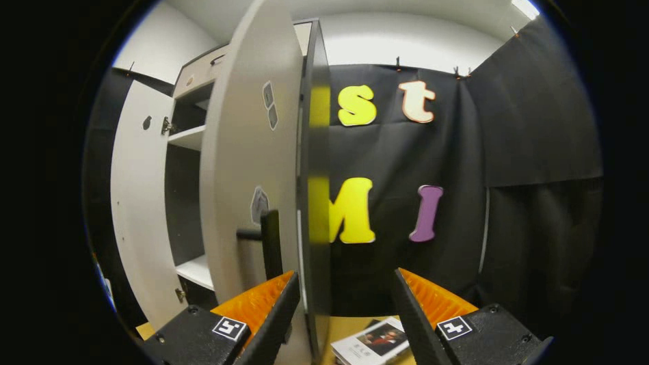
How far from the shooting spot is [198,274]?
47.4 cm

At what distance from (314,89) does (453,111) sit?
0.806 m

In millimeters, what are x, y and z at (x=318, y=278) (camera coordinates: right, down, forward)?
(-17, 237, 410)

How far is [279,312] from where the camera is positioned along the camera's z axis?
91 millimetres

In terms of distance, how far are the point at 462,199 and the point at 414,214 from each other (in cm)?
26.1

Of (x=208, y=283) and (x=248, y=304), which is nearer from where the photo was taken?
(x=248, y=304)

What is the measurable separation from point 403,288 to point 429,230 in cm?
83.9

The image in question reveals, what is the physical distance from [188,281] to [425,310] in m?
0.723

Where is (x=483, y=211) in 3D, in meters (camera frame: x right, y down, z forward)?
(0.765, 0.137, 0.768)

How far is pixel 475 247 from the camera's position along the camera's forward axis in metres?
0.757

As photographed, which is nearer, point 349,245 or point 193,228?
point 193,228

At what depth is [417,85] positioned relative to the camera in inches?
33.77

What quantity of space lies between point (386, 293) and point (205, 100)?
46.14 inches

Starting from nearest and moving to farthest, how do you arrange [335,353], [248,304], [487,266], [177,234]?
[248,304], [335,353], [177,234], [487,266]

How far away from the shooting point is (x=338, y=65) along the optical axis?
3.042 ft

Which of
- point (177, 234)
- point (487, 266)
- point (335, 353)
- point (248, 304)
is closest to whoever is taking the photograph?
point (248, 304)

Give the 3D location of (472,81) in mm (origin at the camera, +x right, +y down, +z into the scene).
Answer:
(797, -688, 762)

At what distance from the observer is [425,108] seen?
84.8 cm

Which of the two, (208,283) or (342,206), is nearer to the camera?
(208,283)

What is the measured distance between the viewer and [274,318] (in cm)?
8.3

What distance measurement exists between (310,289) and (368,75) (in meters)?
1.052

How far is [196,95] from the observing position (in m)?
0.451

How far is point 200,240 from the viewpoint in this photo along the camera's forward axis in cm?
62.3
